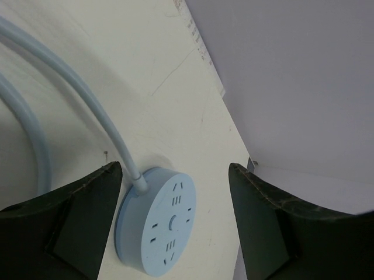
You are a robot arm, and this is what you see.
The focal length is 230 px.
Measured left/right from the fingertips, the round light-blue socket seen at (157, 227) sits 0.016 m left.
